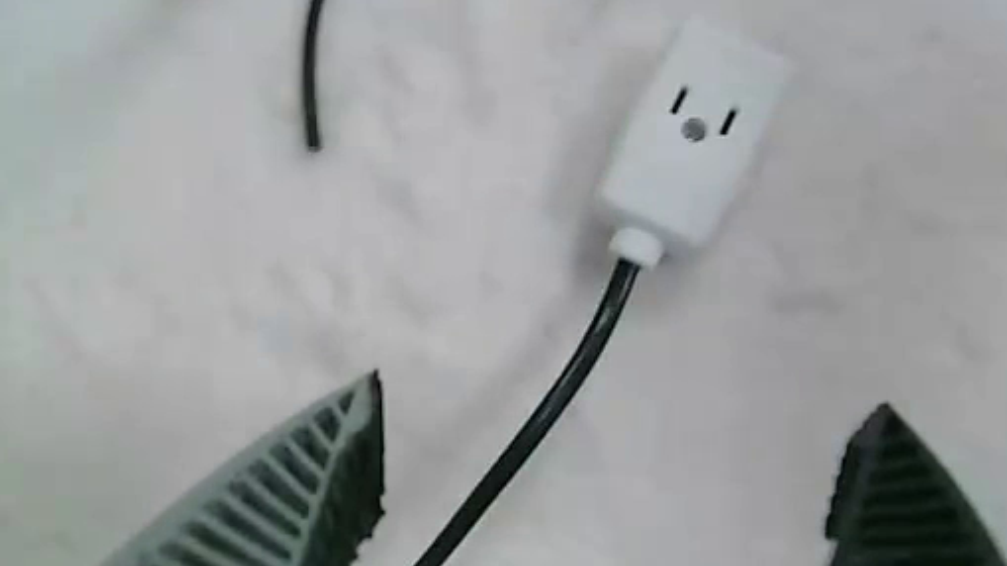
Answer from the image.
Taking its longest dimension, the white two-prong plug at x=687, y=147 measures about 6 centimeters.
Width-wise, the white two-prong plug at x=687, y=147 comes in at 3 centimeters.
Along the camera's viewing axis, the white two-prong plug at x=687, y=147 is 22 centimeters out.
